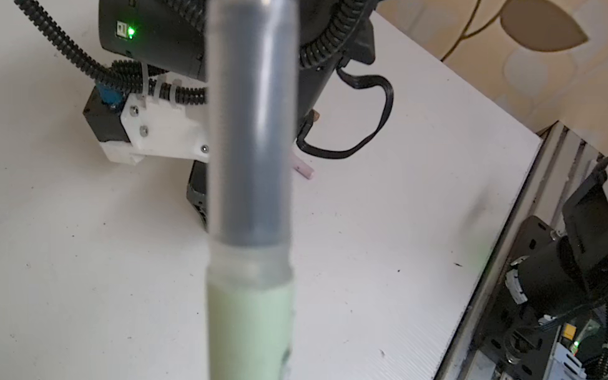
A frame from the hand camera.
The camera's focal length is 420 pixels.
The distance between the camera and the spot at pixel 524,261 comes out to 46 centimetres.
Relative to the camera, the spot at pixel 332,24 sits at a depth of 19 centimetres.
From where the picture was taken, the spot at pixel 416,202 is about 49 centimetres away.
